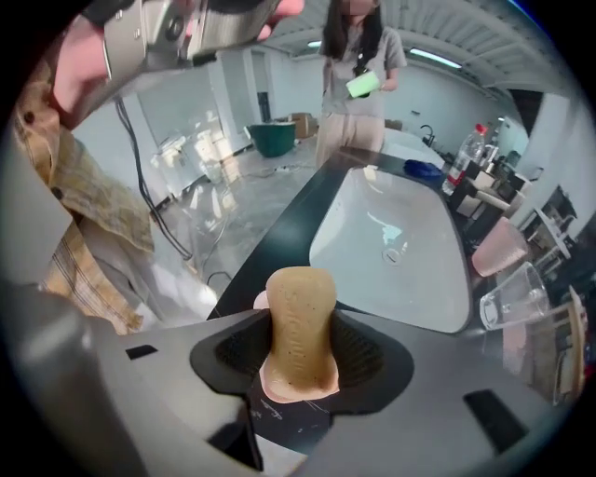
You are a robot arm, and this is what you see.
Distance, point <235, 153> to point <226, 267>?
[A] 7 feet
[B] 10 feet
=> [B]
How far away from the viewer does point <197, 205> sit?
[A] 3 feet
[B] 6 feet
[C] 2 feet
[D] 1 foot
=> [B]
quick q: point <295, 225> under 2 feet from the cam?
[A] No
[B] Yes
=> [B]
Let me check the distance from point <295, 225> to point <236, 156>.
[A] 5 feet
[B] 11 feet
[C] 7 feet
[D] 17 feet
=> [B]
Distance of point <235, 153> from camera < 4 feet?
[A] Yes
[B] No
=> [B]
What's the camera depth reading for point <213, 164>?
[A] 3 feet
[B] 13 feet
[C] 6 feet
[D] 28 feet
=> [C]
